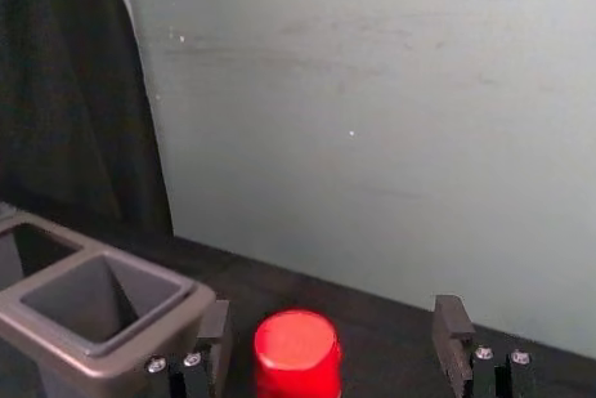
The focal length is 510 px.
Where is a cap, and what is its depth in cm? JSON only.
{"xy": [296, 365], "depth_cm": 16.0}
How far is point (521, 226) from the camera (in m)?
0.68
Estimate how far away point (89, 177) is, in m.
0.97
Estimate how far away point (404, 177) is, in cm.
75.0
